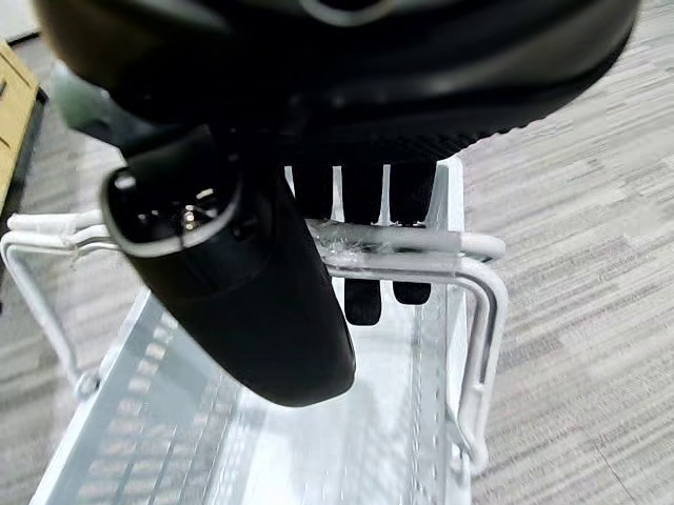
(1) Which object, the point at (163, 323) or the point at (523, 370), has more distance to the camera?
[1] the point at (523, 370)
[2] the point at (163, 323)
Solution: [1] the point at (523, 370)
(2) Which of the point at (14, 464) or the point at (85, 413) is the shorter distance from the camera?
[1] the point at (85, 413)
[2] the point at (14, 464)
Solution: [1] the point at (85, 413)
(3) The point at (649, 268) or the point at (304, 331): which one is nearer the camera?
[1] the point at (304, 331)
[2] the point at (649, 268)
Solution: [1] the point at (304, 331)
